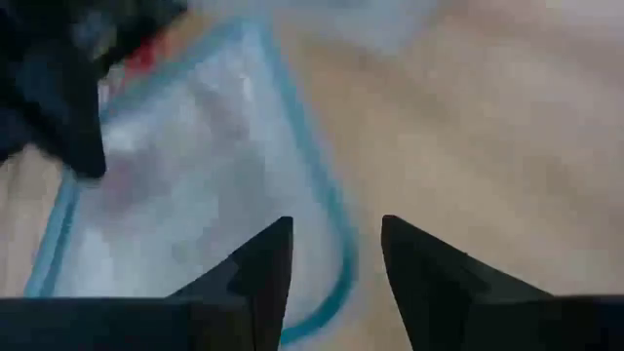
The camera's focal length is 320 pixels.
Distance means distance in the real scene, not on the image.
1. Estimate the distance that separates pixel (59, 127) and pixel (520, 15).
31.9 centimeters.
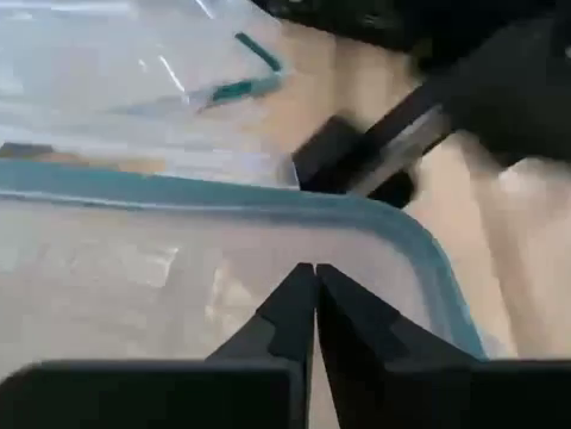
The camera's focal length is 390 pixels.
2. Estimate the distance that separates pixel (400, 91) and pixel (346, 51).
4.4 centimeters.
